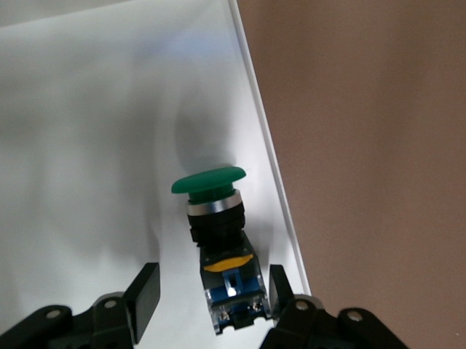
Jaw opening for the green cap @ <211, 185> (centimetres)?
~1.6 cm.
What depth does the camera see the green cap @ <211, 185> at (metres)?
~0.140 m.
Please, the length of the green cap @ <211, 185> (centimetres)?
~3.2 cm.
